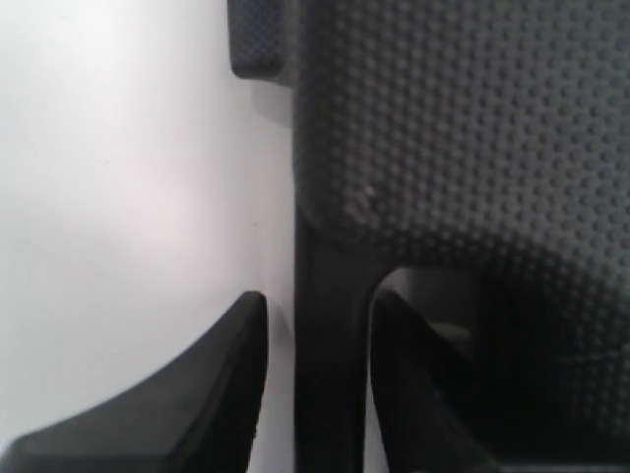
How much distance separates the camera from the spot at (404,321) in mm? Return JSON.
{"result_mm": 99}
What's the depth of the spot at (593,255) in this frame in mm? Return JSON.
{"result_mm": 64}
What's the depth to the spot at (444,433) in mm? Return JSON.
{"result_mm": 62}
Is the spot at (618,348) more distant from the camera than 40 millimetres? Return JSON.
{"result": true}
How far off is the spot at (576,195) from whoever took this picture in mm? Return JSON.
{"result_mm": 63}
What depth does the camera see the spot at (253,29) at in mm? Return JSON.
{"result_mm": 102}
What's the camera depth reading for the spot at (214,68) in mm? Return JSON.
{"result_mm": 118}
If I drew a straight line from the spot at (618,348) to the spot at (444,433), how long would it be in mm? Return JSON.
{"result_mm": 26}
